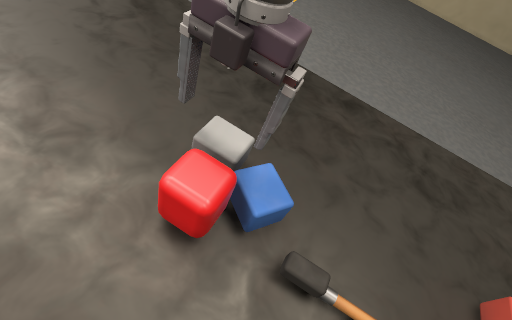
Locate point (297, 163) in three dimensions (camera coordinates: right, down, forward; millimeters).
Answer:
(74, 6, 499)

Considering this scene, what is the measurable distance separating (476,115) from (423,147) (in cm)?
284.9

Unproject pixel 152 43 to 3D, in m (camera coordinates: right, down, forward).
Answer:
(-0.217, -0.245, 0.584)

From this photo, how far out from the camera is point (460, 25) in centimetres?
455.8

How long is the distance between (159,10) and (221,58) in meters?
0.523

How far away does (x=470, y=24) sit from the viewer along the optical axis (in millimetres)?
4494

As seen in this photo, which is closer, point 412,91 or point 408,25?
point 412,91

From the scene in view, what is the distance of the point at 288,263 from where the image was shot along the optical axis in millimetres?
344

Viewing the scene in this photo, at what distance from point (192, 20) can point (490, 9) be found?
230.27 inches

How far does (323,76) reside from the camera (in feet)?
7.806

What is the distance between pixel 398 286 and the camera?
1.346 ft

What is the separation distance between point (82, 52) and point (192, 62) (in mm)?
308

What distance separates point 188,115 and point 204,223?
0.236 meters

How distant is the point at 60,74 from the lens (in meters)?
0.463

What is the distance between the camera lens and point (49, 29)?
519 millimetres

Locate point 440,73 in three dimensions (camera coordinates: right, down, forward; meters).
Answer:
(2.105, -0.987, 3.174)

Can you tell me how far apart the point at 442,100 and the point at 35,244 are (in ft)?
10.866

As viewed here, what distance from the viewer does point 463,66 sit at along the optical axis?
353.2 centimetres

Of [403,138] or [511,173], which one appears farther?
[511,173]

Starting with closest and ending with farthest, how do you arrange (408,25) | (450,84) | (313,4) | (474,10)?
(450,84) → (313,4) → (408,25) → (474,10)

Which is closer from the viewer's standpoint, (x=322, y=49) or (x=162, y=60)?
(x=162, y=60)

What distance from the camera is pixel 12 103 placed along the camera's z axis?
1.329ft

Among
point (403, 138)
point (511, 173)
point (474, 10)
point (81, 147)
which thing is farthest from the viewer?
point (474, 10)
